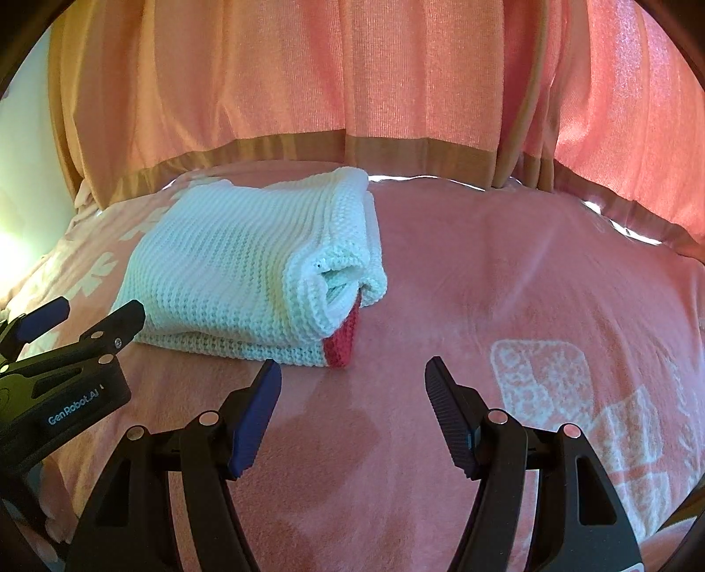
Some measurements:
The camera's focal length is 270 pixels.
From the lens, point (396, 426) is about 0.166 m away.
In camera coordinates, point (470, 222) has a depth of 0.340 m.
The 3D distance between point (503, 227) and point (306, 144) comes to 0.365 m.
